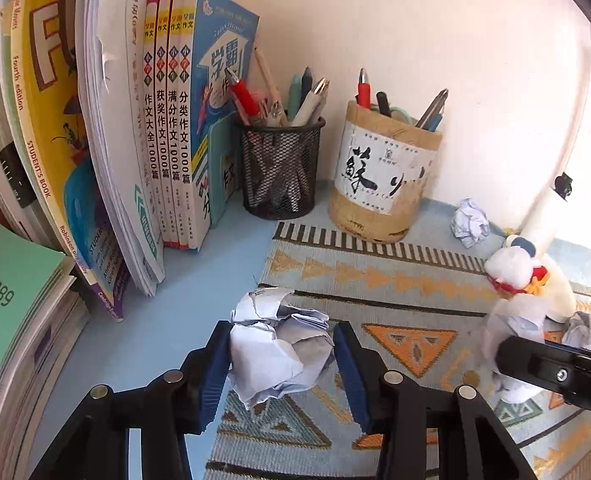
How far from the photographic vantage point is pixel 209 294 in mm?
182

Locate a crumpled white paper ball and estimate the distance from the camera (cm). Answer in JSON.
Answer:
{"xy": [280, 350], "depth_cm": 10.0}

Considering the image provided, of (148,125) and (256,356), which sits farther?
(148,125)

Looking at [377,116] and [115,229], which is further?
[377,116]

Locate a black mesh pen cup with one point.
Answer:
[280,168]

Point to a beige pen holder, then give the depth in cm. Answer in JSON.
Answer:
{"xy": [386, 173], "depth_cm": 20.7}

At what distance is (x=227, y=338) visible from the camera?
101 mm

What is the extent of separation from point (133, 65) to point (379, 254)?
0.248m

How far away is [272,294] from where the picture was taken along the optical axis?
0.113m

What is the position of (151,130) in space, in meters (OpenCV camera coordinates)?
(-0.096, -0.077, 0.146)

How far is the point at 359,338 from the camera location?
6.52 inches

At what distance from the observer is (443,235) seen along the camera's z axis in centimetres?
28.0

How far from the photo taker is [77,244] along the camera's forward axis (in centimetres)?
10.4

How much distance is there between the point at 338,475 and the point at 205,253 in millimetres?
196

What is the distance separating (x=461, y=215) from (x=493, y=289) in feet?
0.302

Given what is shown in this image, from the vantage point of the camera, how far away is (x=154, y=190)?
6.82 inches

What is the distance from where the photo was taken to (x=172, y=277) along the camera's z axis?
190 mm

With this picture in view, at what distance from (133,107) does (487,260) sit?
34.6cm

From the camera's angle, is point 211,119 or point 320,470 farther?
point 211,119

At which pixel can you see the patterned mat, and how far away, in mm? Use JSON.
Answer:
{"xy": [369, 274], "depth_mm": 216}

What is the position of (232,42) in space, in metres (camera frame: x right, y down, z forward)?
(-0.049, -0.168, 0.167)
